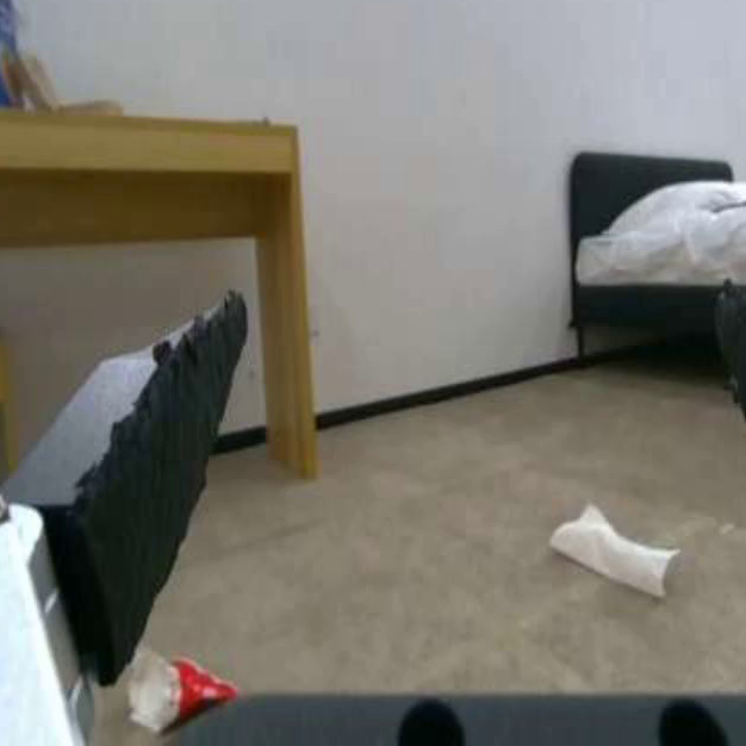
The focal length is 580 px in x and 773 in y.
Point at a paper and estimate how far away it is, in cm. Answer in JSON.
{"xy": [590, 541], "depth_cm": 113.8}
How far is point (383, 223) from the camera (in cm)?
233.3
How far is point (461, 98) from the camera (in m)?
2.550
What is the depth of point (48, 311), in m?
1.750
